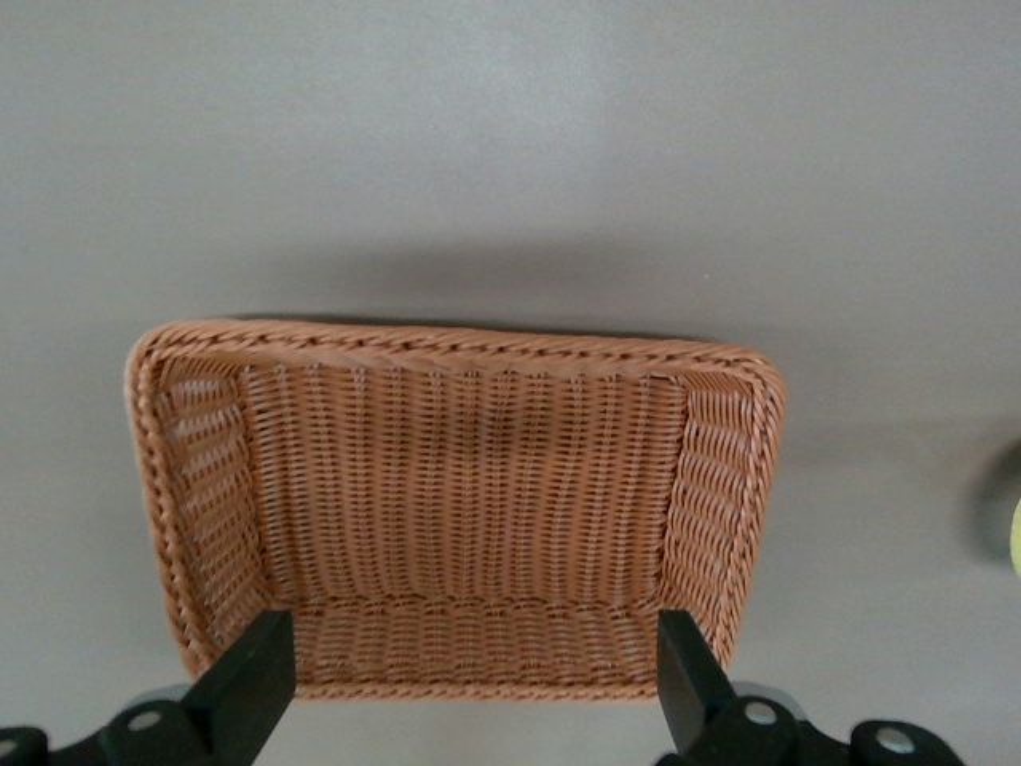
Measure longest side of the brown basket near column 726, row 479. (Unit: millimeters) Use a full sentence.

The estimated length of the brown basket near column 726, row 479 is 341 mm.

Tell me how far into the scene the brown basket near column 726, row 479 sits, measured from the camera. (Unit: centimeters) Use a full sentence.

The camera sees the brown basket near column 726, row 479 at a depth of 36.8 cm.

